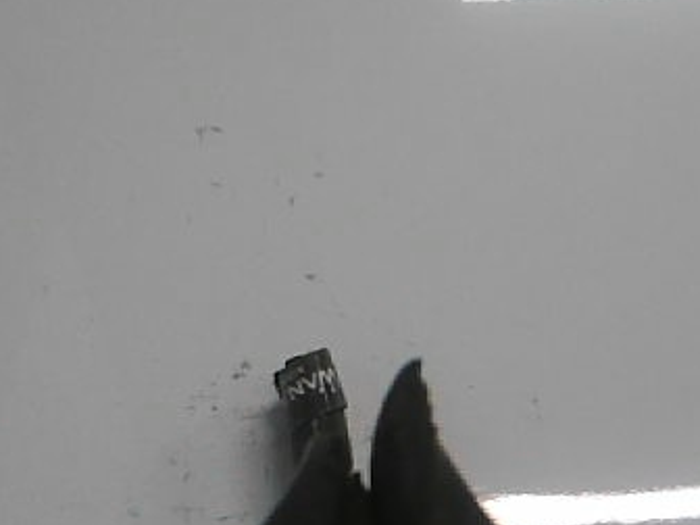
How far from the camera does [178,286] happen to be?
367 mm

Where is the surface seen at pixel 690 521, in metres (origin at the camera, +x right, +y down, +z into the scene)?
(0.113, 0.086, 0.336)

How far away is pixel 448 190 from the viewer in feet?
1.226

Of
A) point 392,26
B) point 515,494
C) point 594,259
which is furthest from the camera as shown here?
point 392,26

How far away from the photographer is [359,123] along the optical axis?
382 mm

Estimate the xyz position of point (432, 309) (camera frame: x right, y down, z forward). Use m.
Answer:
(0.029, 0.017, 0.361)

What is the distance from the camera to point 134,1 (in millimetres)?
398

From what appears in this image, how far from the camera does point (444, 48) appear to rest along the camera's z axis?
0.389 metres

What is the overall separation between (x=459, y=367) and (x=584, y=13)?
147 mm

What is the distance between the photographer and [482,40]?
1.280 ft

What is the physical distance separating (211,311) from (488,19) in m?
0.153

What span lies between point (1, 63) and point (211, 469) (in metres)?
0.174

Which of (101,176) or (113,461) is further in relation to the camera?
(101,176)

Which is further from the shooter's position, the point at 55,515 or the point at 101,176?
the point at 101,176

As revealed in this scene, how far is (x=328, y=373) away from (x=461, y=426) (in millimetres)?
53

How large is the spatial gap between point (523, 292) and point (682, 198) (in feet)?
0.225

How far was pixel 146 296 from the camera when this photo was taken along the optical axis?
366 mm

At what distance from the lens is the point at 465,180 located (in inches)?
14.76

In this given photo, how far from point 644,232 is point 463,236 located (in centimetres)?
6.5

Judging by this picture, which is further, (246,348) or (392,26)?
(392,26)

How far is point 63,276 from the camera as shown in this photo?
14.52 inches

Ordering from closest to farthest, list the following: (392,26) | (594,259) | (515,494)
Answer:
(515,494)
(594,259)
(392,26)

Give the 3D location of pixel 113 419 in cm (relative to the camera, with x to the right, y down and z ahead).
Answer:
(-8.1, 5.4, 35.3)
